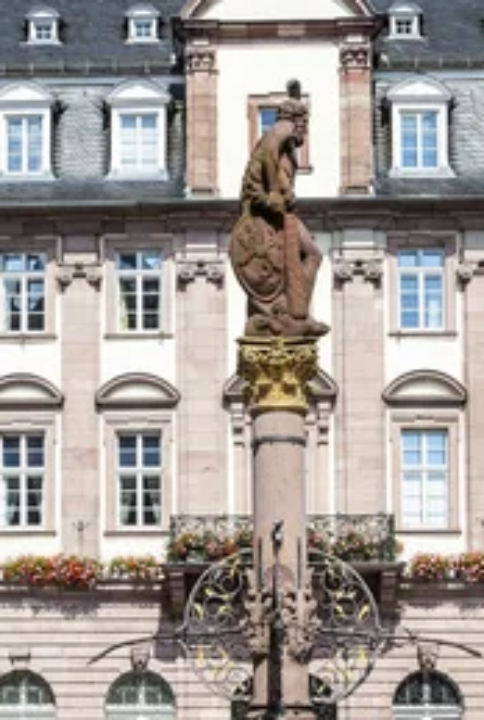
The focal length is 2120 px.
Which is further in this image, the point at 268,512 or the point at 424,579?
the point at 424,579

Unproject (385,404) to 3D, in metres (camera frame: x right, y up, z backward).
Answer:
(2.94, -0.91, -43.59)

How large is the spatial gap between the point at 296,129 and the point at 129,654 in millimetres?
25709

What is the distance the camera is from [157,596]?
42.9 m

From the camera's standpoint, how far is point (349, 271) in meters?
44.1

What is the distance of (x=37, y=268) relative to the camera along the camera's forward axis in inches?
1757

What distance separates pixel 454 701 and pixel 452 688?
30 cm

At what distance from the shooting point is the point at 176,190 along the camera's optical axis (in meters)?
44.8

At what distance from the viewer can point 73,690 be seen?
141ft

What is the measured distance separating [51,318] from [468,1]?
13.0 meters

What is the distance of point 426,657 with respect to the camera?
42307 mm

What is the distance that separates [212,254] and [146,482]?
4941mm

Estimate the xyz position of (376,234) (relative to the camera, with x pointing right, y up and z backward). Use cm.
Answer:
(280, 260, -4421)

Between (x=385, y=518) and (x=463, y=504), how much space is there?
1.72m

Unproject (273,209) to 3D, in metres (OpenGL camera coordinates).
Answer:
(0.28, 1.30, -18.46)

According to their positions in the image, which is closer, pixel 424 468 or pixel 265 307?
pixel 265 307

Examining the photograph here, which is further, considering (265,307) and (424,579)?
(424,579)

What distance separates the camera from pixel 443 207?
4406 cm

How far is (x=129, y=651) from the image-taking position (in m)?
43.0

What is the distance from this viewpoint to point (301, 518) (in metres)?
17.5

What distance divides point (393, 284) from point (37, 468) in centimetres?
830
